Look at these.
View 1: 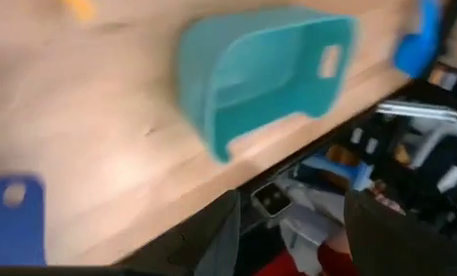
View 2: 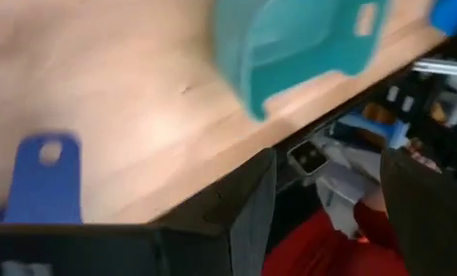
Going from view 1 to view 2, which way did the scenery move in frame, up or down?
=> up
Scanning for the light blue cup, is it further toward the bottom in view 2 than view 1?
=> no
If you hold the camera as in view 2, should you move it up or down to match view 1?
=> up
